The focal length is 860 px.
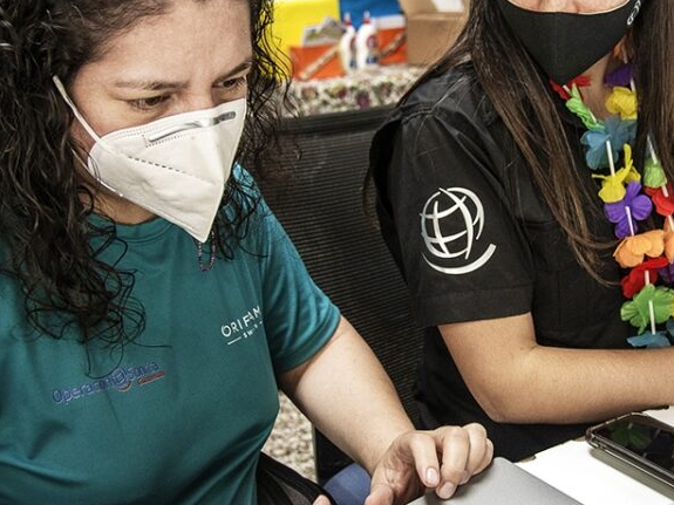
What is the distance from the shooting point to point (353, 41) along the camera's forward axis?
272cm

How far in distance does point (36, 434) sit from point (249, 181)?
387 mm

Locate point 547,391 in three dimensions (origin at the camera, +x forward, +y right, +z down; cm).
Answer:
(100, 25, 16)

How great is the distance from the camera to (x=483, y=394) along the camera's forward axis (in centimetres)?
105

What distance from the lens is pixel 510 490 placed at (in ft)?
2.61

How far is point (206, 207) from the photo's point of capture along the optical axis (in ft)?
3.07

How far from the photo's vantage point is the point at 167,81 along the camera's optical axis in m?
0.83

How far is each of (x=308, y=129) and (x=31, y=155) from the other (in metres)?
0.49

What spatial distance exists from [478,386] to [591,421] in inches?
5.5

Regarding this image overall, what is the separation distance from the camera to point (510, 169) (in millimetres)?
1076

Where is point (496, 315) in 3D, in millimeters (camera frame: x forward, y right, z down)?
(1016, 189, 75)

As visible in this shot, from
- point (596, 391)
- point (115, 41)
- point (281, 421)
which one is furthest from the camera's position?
point (281, 421)

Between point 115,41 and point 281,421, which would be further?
point 281,421

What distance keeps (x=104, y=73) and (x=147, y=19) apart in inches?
2.7

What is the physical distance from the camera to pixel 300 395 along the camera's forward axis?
44.4 inches

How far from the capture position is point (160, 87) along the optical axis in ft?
2.72

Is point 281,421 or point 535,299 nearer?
point 535,299

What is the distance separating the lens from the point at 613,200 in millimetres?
1112

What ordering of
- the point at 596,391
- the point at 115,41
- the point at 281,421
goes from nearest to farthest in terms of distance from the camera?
the point at 115,41 → the point at 596,391 → the point at 281,421

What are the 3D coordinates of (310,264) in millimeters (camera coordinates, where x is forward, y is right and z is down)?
(1267, -38, 16)

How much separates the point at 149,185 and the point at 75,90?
0.37 ft

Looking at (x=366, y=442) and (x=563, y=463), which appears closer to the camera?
(x=563, y=463)

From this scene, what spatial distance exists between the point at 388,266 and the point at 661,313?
42 centimetres
